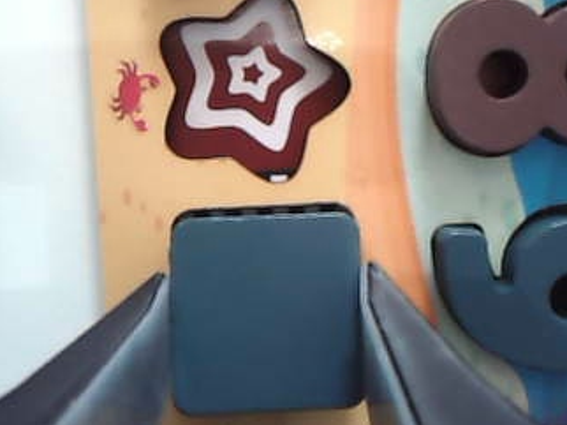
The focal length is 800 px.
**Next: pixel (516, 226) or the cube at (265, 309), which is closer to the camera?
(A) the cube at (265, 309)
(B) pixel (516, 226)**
(A) the cube at (265, 309)

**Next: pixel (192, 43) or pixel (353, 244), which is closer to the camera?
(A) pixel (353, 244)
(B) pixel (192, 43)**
(A) pixel (353, 244)

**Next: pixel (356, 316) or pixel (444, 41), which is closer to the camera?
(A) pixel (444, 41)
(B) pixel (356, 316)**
(B) pixel (356, 316)

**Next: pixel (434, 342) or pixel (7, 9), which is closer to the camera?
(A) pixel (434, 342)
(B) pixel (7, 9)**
(A) pixel (434, 342)

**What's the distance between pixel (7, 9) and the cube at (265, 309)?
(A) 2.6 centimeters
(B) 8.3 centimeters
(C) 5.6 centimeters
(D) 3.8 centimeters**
(B) 8.3 centimeters

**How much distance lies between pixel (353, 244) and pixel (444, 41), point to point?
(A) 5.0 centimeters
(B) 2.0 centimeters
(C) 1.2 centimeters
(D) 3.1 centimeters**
(A) 5.0 centimeters

